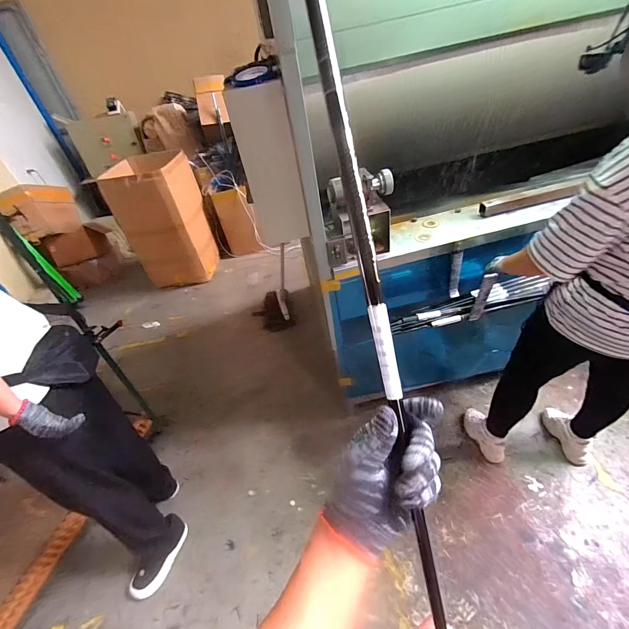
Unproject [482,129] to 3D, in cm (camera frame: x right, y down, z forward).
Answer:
(67.8, -75.1, 136.4)

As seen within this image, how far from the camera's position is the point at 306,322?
6.794 feet

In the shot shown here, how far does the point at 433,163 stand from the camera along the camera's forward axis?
1576mm

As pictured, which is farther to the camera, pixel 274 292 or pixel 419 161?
pixel 274 292

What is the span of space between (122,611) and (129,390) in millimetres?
746

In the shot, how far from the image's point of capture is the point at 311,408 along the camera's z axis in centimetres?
172.0

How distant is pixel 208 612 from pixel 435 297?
130.0 cm

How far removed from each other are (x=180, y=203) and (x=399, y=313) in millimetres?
1723

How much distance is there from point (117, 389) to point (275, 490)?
0.77 metres

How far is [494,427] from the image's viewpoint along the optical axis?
131.3 cm

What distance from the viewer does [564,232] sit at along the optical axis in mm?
727

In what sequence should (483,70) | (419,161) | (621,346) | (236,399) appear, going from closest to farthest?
(621,346) < (483,70) < (419,161) < (236,399)

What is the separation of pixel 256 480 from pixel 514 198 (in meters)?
1.42

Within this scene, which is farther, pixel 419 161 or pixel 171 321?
pixel 171 321

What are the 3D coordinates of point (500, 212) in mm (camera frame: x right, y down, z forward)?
(633, -348, 1148)

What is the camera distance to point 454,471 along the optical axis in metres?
1.35

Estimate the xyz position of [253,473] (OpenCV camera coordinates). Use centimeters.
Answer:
(-25.6, 66.3, 140.5)

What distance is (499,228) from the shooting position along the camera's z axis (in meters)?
1.09

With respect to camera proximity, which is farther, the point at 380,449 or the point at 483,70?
the point at 483,70

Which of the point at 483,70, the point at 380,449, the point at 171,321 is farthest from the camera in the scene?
the point at 171,321

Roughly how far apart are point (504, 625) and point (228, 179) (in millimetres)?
2818

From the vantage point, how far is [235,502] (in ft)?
4.28

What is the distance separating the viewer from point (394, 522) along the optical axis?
302 millimetres
